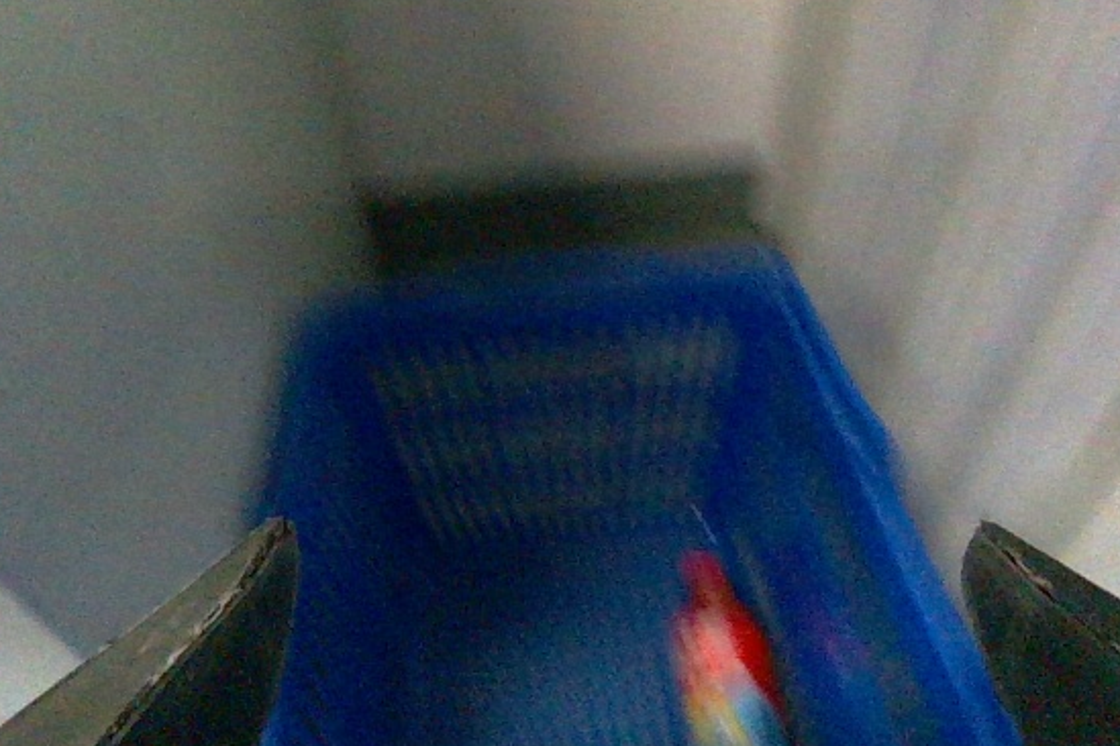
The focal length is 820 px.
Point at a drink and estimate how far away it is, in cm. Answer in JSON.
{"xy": [729, 689], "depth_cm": 53.7}
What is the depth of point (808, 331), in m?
0.436
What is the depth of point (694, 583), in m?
0.606
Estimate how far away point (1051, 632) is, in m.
0.084
